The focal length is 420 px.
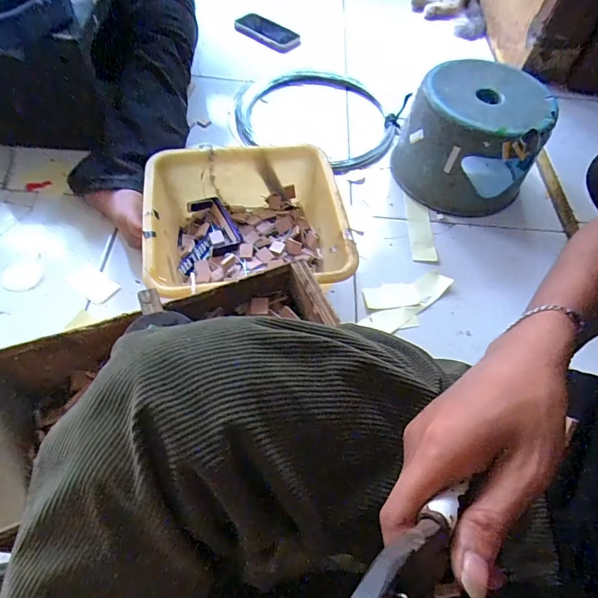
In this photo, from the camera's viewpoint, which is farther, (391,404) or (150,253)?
(150,253)

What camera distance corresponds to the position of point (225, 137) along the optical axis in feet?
2.765

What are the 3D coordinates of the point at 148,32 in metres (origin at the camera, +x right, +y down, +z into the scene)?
(-0.259, -0.458, 0.726)

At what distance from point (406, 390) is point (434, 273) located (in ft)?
1.398

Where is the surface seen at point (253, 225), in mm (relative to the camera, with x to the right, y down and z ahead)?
(-72, -117, 669)

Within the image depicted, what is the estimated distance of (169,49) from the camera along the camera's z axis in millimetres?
758

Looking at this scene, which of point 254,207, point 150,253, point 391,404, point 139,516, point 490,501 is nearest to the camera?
point 490,501

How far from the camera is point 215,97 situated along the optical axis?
35.83 inches

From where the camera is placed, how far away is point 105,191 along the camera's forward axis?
0.658 m

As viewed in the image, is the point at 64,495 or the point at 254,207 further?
the point at 254,207

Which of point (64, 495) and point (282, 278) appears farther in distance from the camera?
point (282, 278)

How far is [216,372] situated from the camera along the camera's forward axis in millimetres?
268

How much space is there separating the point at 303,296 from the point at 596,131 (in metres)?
0.770

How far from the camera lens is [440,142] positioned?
0.692 m

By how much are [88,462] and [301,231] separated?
0.492 m

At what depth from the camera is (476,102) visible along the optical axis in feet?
2.282

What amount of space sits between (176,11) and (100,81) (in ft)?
0.725

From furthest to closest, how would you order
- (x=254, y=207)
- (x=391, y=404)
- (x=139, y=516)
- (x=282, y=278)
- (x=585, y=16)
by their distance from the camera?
(x=585, y=16) > (x=254, y=207) > (x=282, y=278) > (x=391, y=404) > (x=139, y=516)

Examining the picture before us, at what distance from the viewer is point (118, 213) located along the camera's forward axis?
2.036 feet

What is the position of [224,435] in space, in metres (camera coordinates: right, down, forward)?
(-0.046, 0.085, 0.261)

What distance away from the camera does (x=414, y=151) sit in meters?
0.744

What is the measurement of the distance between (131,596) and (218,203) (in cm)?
53.8

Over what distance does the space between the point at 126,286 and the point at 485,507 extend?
57.2 centimetres
